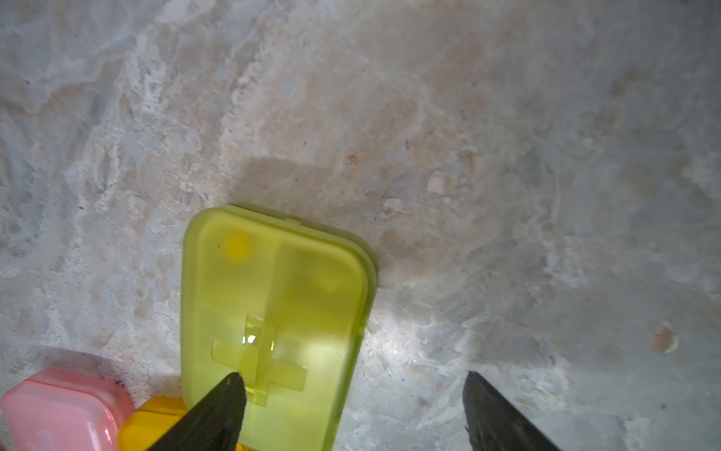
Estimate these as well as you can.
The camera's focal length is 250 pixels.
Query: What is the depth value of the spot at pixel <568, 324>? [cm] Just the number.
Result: 9
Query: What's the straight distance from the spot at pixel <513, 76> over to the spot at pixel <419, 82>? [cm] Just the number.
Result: 3
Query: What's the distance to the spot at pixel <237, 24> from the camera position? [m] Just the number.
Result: 0.09
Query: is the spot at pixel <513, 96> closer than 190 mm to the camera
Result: yes
